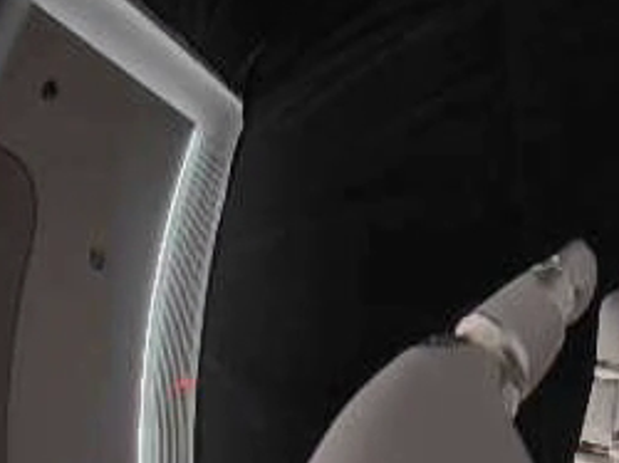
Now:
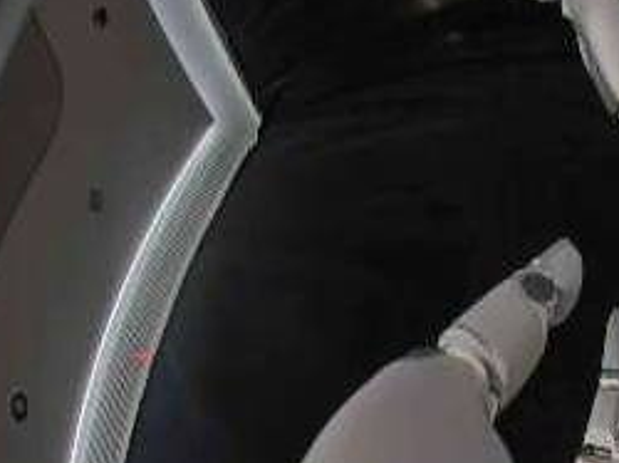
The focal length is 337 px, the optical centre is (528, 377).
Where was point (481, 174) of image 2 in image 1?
[495, 63]
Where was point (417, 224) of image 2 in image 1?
[436, 136]
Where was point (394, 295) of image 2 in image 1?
[430, 217]
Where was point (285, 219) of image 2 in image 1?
[292, 187]
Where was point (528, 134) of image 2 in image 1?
[536, 9]
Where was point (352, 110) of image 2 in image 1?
[334, 53]
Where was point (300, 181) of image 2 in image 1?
[298, 144]
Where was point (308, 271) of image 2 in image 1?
[329, 227]
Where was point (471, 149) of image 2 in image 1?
[477, 42]
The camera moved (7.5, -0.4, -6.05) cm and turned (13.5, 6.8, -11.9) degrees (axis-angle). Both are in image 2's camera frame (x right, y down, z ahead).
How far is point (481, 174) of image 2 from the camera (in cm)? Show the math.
Match in image 1: (495, 63)
Lens distortion: too large to triangulate
Depth ≈ 91.5 cm
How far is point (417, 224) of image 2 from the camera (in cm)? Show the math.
Match in image 1: (436, 136)
Lens distortion: too large to triangulate
Depth ≈ 87.8 cm
